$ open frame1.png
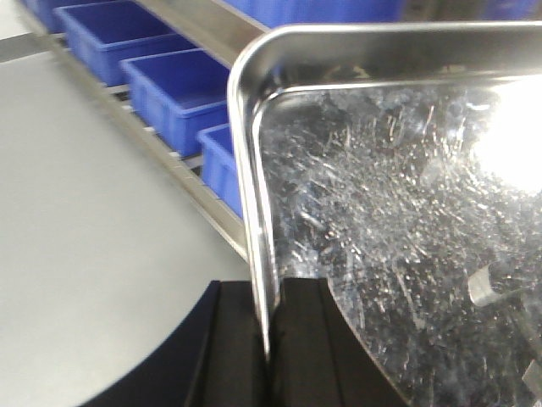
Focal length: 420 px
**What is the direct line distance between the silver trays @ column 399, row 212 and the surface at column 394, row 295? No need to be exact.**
4 cm

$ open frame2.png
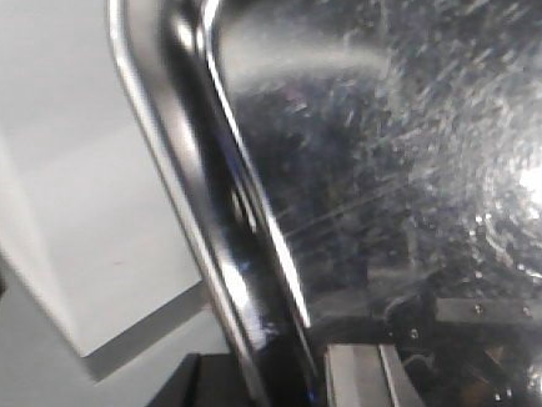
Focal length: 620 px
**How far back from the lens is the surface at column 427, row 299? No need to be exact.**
14 cm

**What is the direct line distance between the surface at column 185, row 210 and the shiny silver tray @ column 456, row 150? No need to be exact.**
6 cm

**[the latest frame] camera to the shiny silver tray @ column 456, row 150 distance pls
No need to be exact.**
14 cm

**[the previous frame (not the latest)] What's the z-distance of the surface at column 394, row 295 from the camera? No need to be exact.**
16 cm

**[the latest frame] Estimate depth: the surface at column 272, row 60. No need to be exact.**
14 cm

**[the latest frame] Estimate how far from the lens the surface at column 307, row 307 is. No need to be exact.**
14 cm

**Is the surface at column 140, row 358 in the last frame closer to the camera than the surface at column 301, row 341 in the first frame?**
nope

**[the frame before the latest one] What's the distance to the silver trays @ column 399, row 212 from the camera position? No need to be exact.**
18 cm

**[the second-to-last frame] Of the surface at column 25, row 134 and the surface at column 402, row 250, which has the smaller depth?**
the surface at column 402, row 250

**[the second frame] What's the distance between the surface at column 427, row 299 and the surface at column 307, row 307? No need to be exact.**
3 cm

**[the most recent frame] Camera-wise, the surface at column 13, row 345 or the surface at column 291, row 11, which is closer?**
the surface at column 291, row 11

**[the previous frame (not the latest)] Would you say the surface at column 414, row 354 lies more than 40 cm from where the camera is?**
nope

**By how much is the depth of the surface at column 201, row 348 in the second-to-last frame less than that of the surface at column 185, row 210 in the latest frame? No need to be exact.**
3 cm

